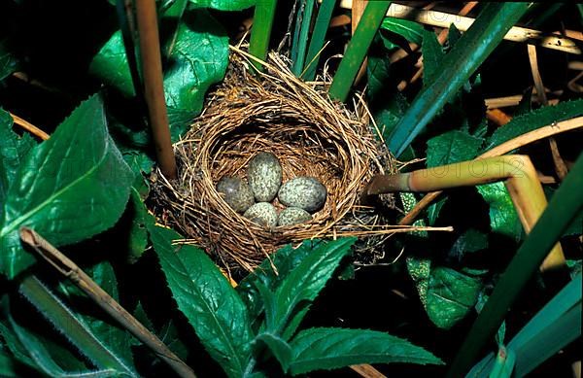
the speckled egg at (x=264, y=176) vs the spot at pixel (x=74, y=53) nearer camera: the spot at pixel (x=74, y=53)
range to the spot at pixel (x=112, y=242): 417 millimetres
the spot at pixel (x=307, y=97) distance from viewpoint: 462 millimetres
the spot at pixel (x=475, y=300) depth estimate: 427 millimetres
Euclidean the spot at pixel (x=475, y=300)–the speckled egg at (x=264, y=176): 133 millimetres
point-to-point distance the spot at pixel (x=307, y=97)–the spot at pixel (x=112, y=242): 106 millimetres
